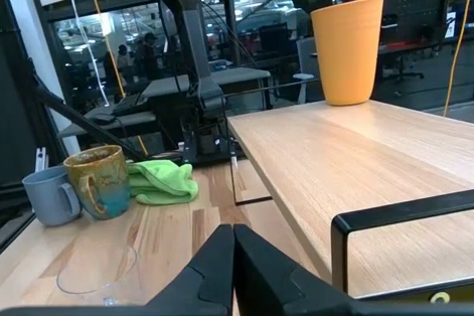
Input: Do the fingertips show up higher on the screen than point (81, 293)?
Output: yes
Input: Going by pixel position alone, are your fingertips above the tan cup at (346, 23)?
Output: no
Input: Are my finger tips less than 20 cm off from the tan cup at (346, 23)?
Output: no
